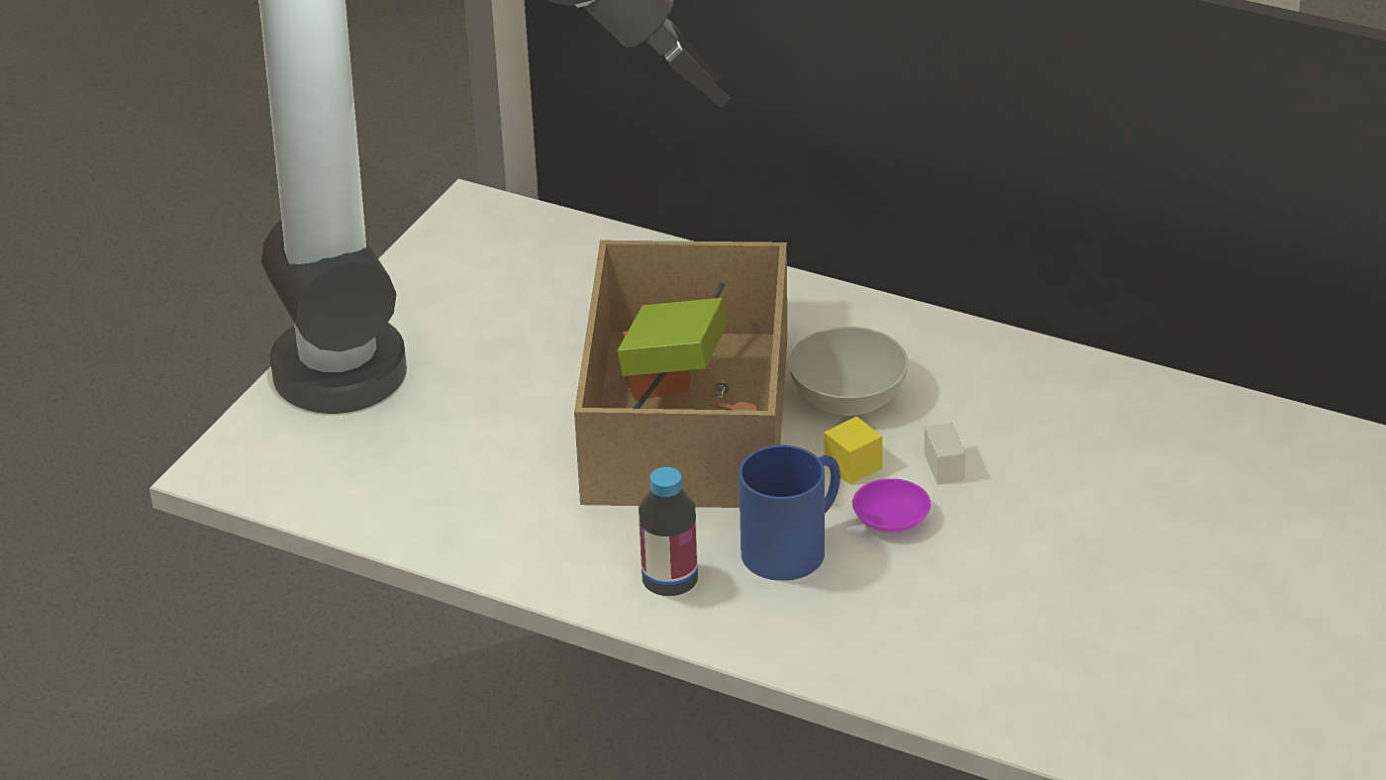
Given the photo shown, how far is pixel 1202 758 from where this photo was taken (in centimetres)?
286.8

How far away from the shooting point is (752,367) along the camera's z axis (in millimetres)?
3355

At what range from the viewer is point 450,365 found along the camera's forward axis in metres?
3.378

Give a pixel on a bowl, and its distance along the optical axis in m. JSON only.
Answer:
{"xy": [848, 369], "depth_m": 3.338}

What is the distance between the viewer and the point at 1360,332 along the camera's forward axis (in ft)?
11.290

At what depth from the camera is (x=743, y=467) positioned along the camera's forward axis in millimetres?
3064

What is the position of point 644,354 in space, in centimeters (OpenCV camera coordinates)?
(-4.9, -3.6, 319.3)

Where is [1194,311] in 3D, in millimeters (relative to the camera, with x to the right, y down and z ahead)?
(566, -89, 3530)

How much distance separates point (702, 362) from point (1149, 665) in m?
0.557

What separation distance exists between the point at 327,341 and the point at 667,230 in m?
0.684

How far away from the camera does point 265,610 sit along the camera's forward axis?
173.13 inches

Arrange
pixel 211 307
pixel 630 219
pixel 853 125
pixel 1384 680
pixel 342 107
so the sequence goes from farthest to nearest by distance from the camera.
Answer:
pixel 211 307, pixel 630 219, pixel 853 125, pixel 342 107, pixel 1384 680

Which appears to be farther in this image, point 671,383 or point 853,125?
point 853,125

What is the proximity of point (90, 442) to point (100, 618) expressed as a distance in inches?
15.98

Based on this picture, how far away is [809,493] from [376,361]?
55.7 cm

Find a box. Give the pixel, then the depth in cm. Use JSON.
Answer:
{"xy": [672, 337], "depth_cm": 320.1}

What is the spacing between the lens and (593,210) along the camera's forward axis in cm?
387.0

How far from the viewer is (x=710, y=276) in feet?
11.023

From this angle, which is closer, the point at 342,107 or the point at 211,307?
the point at 342,107
